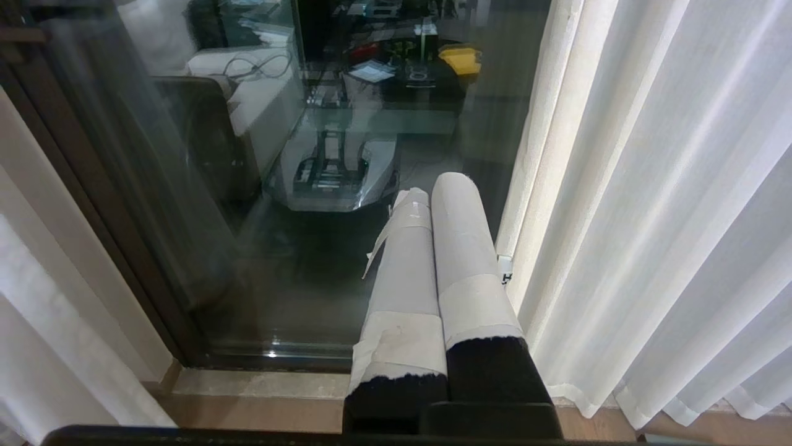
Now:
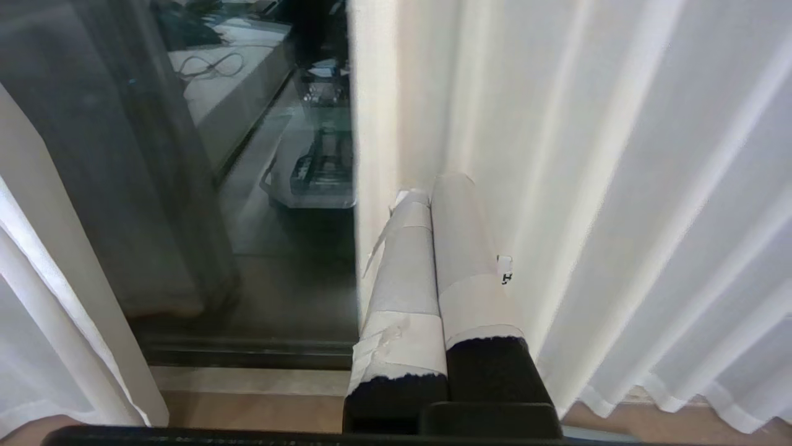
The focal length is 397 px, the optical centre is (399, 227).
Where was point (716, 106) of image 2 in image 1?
out of view
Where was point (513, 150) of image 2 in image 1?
[664, 153]
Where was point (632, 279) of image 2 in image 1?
[753, 281]
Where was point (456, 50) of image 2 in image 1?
[644, 53]
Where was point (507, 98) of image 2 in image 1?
[672, 102]
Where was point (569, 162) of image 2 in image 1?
[718, 165]
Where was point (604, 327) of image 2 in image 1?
[710, 330]
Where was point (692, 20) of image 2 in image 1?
out of view
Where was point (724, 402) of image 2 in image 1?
out of view
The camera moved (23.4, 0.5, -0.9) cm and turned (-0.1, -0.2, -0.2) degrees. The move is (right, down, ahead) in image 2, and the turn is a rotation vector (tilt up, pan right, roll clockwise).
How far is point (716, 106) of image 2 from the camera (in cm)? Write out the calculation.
Same point in image 1: out of view, so can't triangulate
Estimated depth: about 54.0 cm
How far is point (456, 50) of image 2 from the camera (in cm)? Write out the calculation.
Same point in image 1: (644, 53)
Lens distortion: small
Corrected for the turn = (644, 53) rotated by (0.1, 0.2, 0.2) degrees = (647, 53)
Shift in x = 647 - 456 = 191 px
Pixels from centre = 647 - 399 = 248 px
Depth = (focal length * move right - pixels from centre * move ahead) / shift = (397 * 23.4 - 248 * (-0.9)) / 191 = (9289.8 - (-223.2)) / 191 = 9513 / 191 = 49.8 cm
